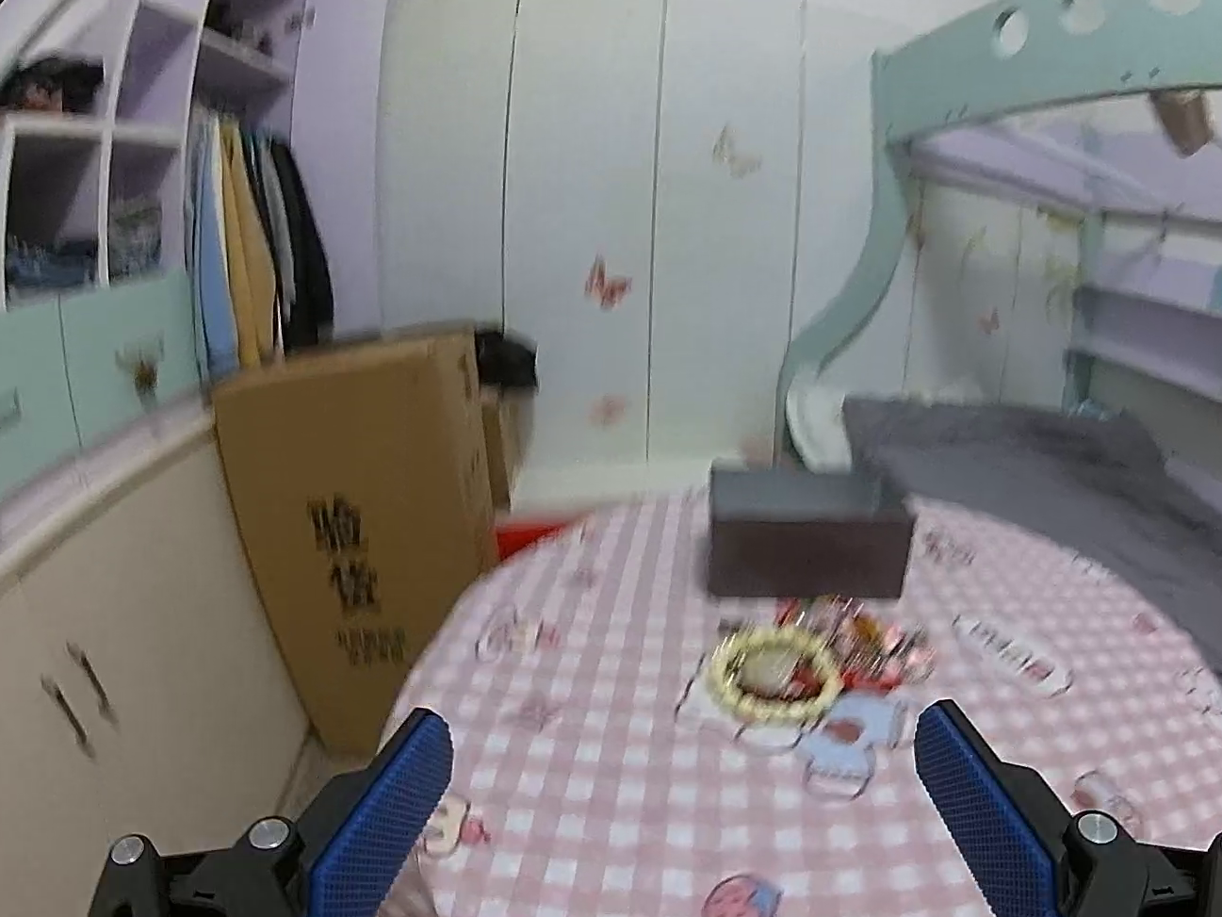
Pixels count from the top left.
Operator: Is the grey box at (x=787, y=532) less than 30 centimetres wide from edge to edge? (Y/N)
Robot: Y
Operator: From the camera's view, does the grey box at (x=787, y=532) sit to the right or to the left of the cardboard box at (x=352, y=455)?
Robot: right
Operator: The cardboard box at (x=352, y=455) is the target. Does the grey box at (x=787, y=532) need to go farther from the camera or closer to it to reach it? Answer with one word.
Robot: farther
